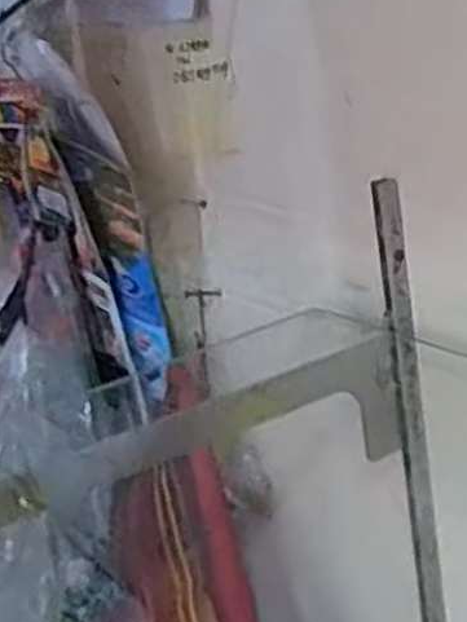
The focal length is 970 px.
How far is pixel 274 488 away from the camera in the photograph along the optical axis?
0.685 metres

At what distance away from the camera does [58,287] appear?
0.755 meters

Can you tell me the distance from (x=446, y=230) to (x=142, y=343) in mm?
310

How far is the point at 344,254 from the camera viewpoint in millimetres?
550

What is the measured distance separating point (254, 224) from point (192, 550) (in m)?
0.213

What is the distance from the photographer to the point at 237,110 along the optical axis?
59.1 cm

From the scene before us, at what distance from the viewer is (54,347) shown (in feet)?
2.542

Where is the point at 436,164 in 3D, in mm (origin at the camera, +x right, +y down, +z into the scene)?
(101, -72, 474)

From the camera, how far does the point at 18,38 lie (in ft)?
2.368

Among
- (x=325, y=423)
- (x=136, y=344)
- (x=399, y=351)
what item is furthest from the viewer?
(x=136, y=344)

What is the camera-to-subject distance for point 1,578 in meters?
0.760

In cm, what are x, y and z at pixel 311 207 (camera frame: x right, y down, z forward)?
(4.5, -6.1, 56.9)

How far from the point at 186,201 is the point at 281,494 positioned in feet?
0.691

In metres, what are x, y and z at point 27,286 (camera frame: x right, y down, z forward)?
(-0.158, -0.021, 0.777)

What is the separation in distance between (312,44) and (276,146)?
0.074 metres

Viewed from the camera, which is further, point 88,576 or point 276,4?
point 88,576

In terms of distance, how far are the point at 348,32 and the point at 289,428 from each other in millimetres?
269

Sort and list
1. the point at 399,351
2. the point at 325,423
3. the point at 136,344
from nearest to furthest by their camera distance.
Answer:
the point at 399,351
the point at 325,423
the point at 136,344

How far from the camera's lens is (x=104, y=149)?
0.678 meters

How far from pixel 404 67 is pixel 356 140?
0.182ft

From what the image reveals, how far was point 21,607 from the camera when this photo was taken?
0.766 m

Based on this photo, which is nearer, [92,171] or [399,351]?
[399,351]
